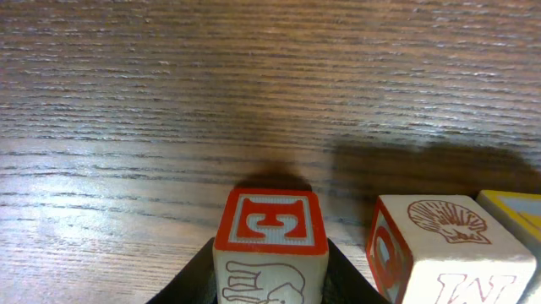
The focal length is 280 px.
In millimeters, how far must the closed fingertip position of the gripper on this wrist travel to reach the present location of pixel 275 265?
24

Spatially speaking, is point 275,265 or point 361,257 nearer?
point 275,265

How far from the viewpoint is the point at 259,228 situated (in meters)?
0.08

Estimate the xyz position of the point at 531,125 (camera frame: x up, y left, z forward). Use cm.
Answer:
(0.8, -7.9, 8.2)

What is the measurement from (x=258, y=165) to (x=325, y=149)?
2.3cm

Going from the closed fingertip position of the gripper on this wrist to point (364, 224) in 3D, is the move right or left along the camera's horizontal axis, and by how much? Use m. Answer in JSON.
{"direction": "right", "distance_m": 0.035}

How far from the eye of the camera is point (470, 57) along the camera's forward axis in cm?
7.4

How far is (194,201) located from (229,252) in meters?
0.03

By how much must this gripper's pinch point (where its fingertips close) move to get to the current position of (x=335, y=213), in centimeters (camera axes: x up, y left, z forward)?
(1.3, -2.4, 0.3)

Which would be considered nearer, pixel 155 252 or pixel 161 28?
pixel 161 28

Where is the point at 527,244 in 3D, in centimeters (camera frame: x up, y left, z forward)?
(-2.5, -6.9, 7.3)

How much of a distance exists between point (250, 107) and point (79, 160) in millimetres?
62

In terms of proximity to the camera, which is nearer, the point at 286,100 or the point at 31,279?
the point at 286,100

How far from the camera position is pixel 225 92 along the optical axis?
81 mm

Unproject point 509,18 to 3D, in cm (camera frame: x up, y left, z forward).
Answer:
(3.4, -6.2, 7.0)

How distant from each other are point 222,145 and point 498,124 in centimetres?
8.5

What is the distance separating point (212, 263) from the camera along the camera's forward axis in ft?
0.24

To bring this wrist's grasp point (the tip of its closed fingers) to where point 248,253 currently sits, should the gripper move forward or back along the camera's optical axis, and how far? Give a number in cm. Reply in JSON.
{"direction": "back", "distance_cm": 2.4}

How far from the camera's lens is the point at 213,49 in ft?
0.25

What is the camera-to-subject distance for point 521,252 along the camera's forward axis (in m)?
0.07

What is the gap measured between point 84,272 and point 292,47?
12.4 cm

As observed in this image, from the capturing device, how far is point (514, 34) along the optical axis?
72mm

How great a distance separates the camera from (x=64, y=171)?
0.312 feet

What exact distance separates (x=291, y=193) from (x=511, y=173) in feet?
0.24

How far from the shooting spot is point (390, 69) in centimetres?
7.7
